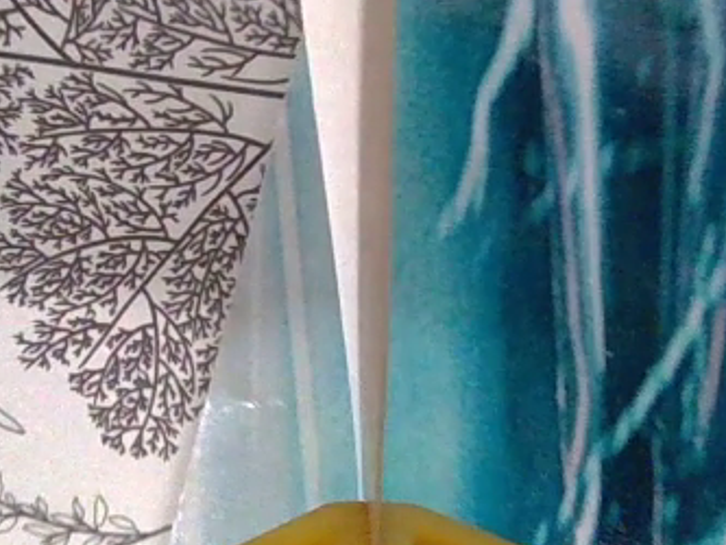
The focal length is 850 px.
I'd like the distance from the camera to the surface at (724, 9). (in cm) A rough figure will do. 12 centimetres from the camera.
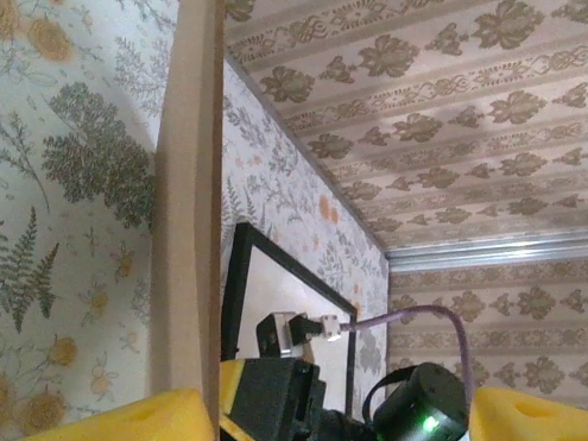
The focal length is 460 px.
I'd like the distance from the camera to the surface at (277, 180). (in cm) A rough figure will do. 60 centimetres from the camera.
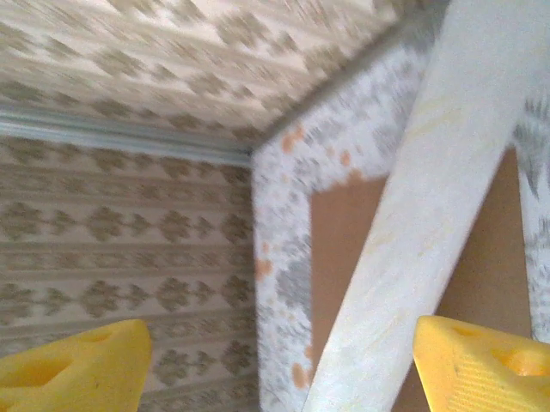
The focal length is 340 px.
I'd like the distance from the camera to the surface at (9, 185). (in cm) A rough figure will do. 58 centimetres from the camera.
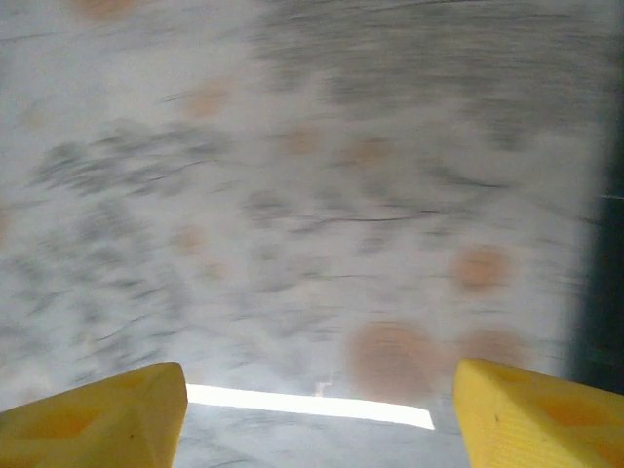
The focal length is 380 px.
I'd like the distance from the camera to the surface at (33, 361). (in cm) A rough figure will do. 20 centimetres from the camera.
